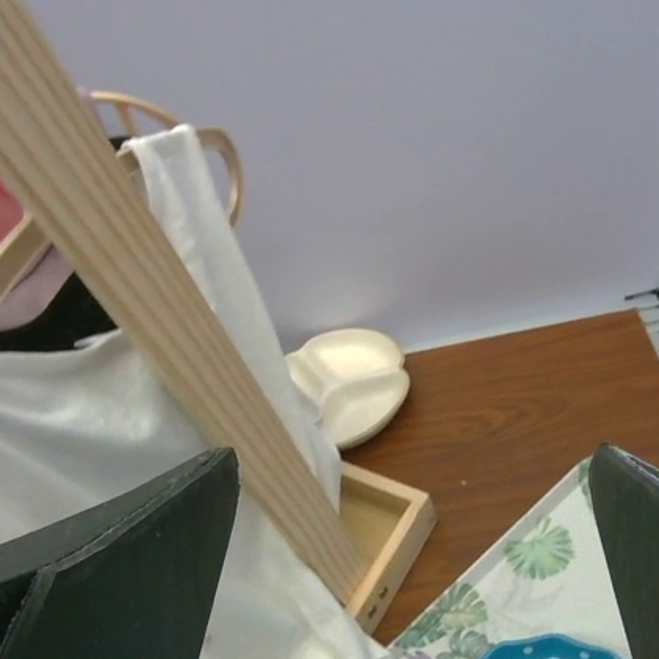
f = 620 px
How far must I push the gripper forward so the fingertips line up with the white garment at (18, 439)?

3.3 in

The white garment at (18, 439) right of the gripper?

no

